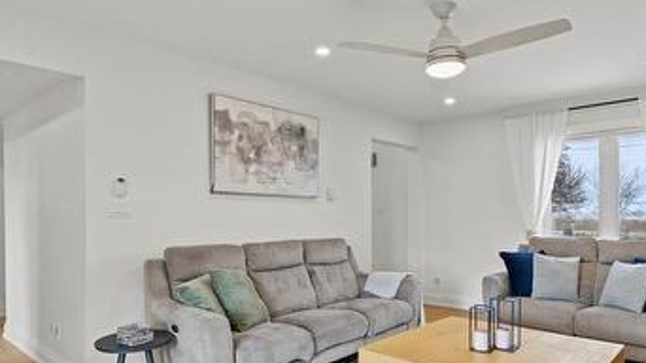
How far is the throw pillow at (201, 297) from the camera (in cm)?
272.1
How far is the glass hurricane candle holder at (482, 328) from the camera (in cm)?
227.0
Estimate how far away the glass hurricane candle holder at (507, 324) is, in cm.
230.8
